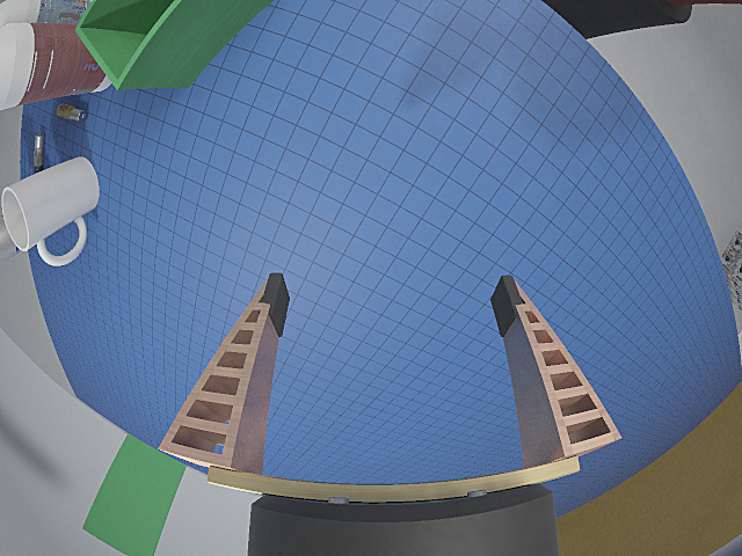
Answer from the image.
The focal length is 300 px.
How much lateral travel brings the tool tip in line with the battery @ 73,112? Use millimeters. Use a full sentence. The side offset from the fingertips to the battery @ 73,112 works out to 309 millimeters to the left.
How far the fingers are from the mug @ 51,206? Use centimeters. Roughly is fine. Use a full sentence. Measured from the fingertips, the mug @ 51,206 is 31 centimeters away.
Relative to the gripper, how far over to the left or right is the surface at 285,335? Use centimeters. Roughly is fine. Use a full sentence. The lateral move that lines the hand up with the surface at 285,335 is 10 centimeters to the left.
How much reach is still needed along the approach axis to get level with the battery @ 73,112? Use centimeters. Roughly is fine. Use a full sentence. The approach-axis offset between the TCP and the battery @ 73,112 is 15 centimeters.
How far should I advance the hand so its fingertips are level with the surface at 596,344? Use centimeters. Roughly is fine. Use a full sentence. Along the tool axis, the surface at 596,344 sits beyond the tool tip by 6 centimeters.
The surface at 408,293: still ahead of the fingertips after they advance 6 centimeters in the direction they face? Yes
